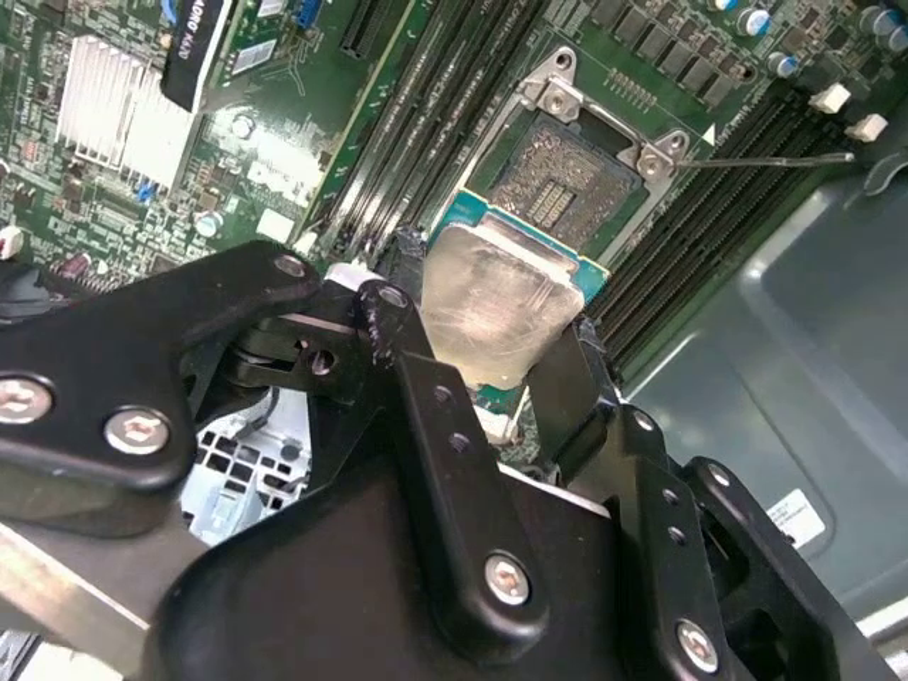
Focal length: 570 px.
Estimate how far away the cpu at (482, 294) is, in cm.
15.4
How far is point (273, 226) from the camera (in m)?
0.241
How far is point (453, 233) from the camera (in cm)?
13.4
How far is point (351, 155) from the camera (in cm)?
20.8
